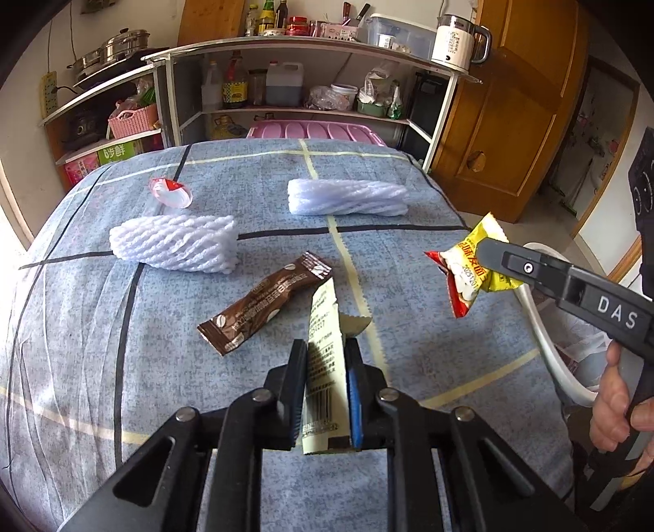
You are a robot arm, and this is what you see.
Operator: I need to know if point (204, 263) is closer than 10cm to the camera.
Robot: No
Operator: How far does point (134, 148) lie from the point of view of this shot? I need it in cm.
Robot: 70.7cm
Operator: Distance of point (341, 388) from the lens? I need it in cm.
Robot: 8.9cm
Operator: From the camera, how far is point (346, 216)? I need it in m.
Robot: 0.224m
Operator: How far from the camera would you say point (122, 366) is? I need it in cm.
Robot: 11.6cm
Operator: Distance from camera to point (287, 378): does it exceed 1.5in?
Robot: Yes
